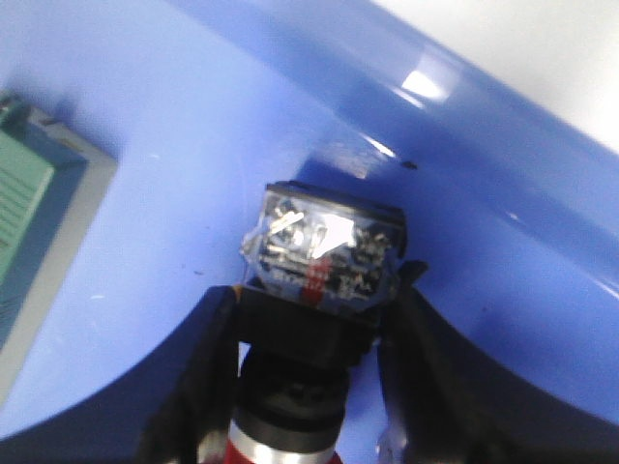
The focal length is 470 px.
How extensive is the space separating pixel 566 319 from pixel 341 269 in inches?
2.94

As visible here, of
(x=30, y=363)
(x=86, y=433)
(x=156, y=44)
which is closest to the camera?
(x=86, y=433)

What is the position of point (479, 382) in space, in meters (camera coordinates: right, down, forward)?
(0.026, 0.027, 0.074)

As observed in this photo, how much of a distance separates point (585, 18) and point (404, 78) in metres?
0.060

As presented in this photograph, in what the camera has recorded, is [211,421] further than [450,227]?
No

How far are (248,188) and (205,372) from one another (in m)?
0.072

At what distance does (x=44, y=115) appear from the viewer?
0.151m

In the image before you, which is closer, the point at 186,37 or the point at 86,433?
the point at 86,433

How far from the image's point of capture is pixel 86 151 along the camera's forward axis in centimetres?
14.4

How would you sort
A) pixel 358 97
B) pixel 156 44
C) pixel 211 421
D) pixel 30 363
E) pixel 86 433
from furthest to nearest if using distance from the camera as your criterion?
pixel 30 363 → pixel 156 44 → pixel 358 97 → pixel 211 421 → pixel 86 433

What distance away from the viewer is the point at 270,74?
0.142 metres

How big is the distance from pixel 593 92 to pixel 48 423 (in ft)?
0.474

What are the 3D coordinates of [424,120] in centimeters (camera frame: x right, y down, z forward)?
(2.8, -2.2, 11.5)

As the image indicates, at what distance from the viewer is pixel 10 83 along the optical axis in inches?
6.21

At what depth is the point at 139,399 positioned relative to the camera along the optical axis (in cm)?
6.9

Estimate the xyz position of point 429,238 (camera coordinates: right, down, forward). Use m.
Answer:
(0.035, 0.008, 0.140)

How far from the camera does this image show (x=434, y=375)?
0.080m

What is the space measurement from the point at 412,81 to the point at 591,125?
0.058 m

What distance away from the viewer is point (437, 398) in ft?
0.253

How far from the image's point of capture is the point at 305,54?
12.3 cm

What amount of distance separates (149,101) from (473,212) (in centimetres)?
10.4

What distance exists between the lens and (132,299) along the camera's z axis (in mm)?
162

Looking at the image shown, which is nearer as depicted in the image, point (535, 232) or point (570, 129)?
point (570, 129)
